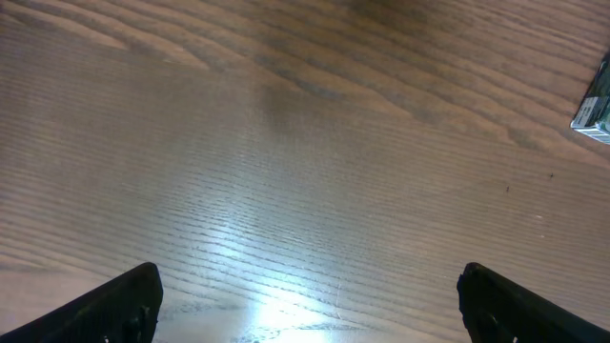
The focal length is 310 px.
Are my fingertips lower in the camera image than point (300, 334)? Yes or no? No.
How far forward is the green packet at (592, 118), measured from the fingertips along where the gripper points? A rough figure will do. 0.16 m from the fingertips.
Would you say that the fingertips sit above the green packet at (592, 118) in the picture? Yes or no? No.
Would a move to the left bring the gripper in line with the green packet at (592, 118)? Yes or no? no
